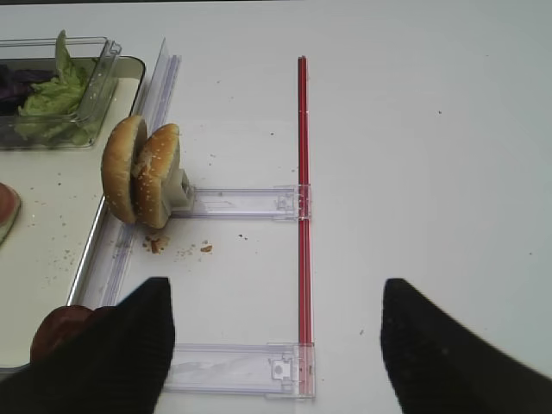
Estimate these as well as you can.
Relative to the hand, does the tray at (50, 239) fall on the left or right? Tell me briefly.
The lateral correction needed for the tray at (50, 239) is to the left.

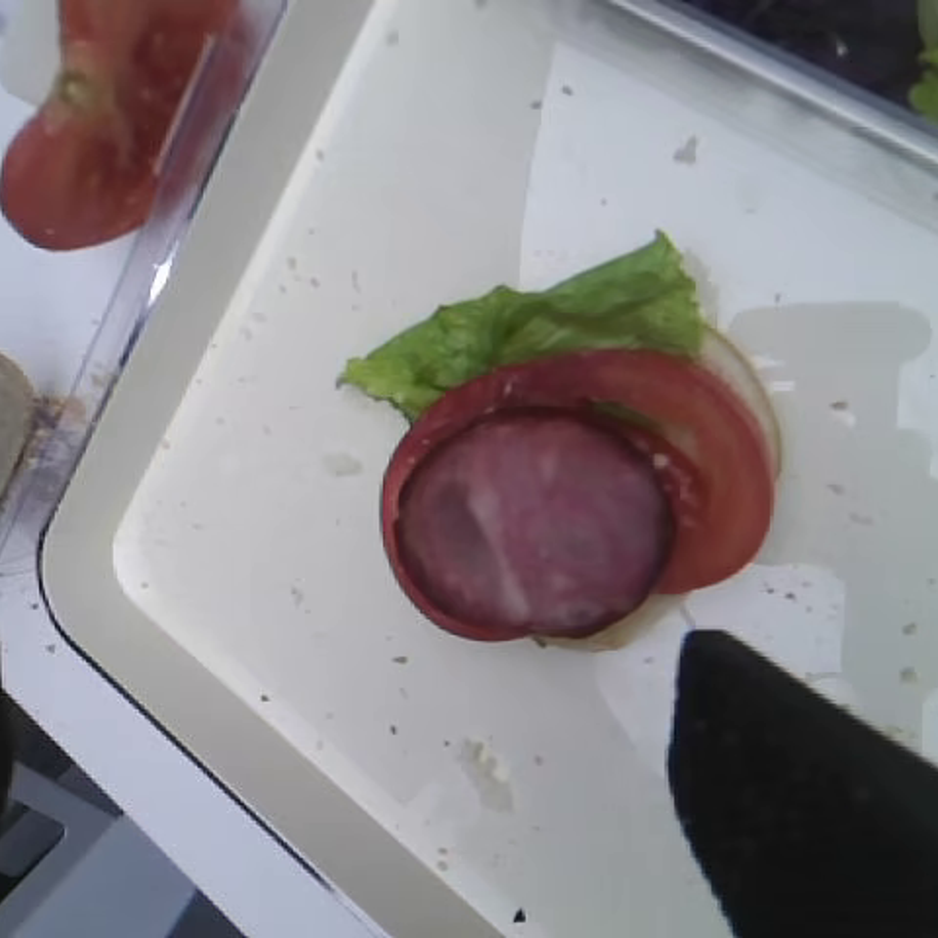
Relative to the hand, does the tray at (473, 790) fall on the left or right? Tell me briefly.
The lateral correction needed for the tray at (473, 790) is to the right.

